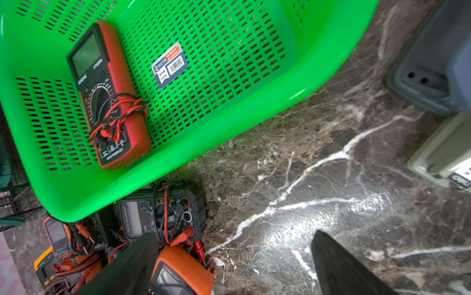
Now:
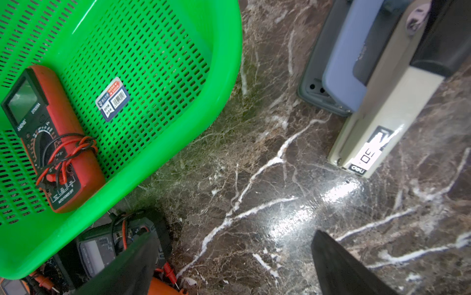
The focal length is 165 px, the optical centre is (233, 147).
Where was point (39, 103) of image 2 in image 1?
[101, 59]
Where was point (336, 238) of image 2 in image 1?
[397, 254]
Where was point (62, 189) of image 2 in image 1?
[112, 147]
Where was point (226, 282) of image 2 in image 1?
[256, 271]
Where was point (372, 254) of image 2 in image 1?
[442, 282]
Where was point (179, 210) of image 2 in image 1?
[219, 189]
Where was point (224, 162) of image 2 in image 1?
[278, 148]
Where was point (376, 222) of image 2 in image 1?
[455, 247]
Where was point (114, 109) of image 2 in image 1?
[169, 75]
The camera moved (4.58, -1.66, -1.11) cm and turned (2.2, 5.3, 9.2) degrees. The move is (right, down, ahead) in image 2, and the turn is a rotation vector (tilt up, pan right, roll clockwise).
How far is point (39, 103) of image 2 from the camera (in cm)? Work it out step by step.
Match in image 1: (101, 59)
Lens distortion: small, but non-square pixels can throw off triangulation
Depth ≈ 21.9 cm
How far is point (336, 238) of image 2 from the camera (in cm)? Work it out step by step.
Match in image 1: (397, 254)
Lens distortion: small, but non-square pixels can throw off triangulation
Depth ≈ 18.7 cm
